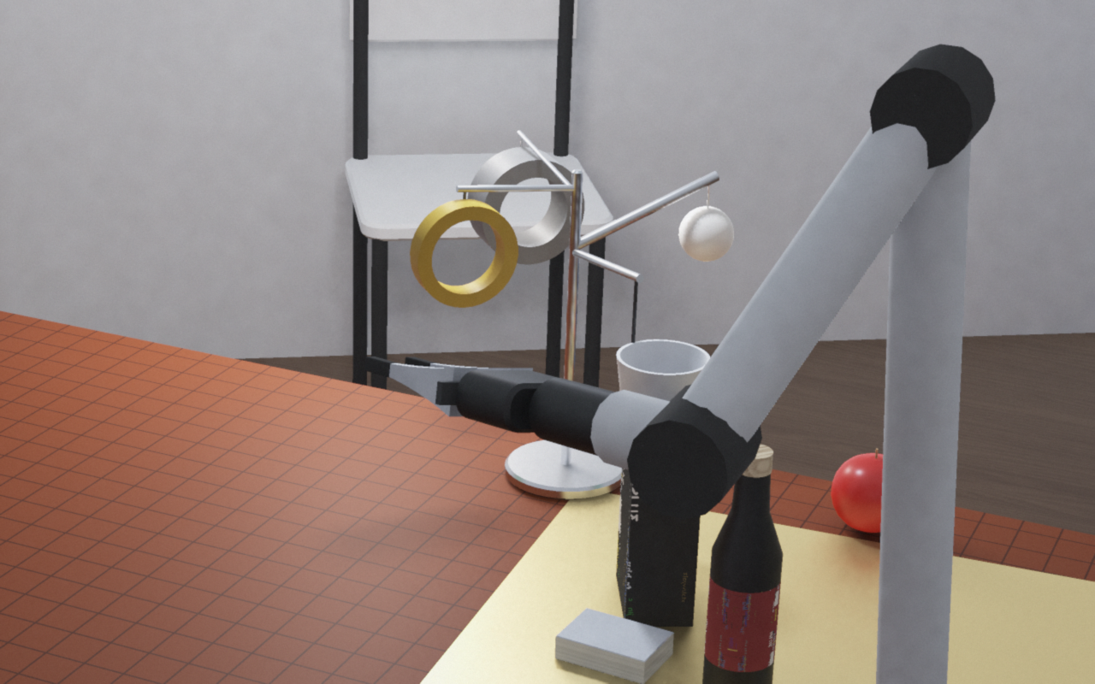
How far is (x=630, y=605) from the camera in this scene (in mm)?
1960

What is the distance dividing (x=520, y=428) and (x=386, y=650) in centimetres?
56.2

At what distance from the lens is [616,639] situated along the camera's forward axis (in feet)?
6.230

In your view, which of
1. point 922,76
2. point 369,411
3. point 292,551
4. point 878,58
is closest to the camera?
point 922,76

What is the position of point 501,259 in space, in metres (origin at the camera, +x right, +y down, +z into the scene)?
(-0.045, -0.081, 2.128)

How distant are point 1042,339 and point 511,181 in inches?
101.06

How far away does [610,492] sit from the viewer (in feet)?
7.324

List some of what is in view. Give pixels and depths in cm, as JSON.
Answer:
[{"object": "ball", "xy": [706, 233], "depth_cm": 220.1}]

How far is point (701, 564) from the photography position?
2.088 meters

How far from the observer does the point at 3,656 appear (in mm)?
1883

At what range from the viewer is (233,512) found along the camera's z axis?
216.0 cm

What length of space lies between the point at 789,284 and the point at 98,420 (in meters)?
1.232

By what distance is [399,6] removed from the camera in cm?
393.9

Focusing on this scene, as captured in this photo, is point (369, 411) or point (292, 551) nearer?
point (292, 551)

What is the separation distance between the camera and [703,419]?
50.71 inches

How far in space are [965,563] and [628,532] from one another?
14.78 inches

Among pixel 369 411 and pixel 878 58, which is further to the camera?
pixel 878 58

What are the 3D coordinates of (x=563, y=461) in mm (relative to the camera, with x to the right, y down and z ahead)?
(17, 125, 2256)
